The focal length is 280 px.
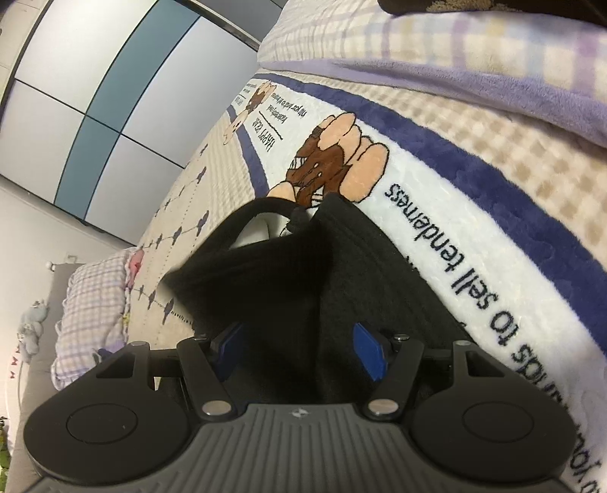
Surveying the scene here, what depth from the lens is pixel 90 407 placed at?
0.145 feet

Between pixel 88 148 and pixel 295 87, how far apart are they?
5.361 feet

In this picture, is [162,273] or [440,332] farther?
[162,273]

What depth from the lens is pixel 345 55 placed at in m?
0.298

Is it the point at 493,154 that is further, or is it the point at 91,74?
the point at 91,74

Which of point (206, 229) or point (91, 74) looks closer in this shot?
point (206, 229)

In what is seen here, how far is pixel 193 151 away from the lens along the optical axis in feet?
5.299

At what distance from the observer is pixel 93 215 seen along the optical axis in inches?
65.01

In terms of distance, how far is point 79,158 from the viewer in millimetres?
1369

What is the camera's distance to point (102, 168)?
1476 millimetres

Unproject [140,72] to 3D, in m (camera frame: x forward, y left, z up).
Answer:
(1.187, 0.929, 1.079)

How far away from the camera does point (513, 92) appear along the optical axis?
12.2 centimetres

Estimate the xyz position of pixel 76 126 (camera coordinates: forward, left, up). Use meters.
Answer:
(1.228, 1.429, 0.832)

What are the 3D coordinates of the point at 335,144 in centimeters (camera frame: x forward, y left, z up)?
(30.4, -4.0, 12.9)

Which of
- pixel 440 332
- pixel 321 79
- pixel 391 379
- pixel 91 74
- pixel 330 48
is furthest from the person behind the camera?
pixel 91 74

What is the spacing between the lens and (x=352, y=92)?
0.328 metres

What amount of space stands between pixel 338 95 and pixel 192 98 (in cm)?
144.0

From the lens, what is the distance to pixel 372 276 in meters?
0.181

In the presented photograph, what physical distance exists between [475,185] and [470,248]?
47 mm

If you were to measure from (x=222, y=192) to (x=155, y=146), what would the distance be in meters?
1.328

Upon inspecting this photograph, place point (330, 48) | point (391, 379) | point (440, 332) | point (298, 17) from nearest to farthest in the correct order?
point (391, 379)
point (440, 332)
point (330, 48)
point (298, 17)

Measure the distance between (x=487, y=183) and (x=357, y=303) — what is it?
12.1cm

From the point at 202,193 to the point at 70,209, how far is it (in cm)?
165.7
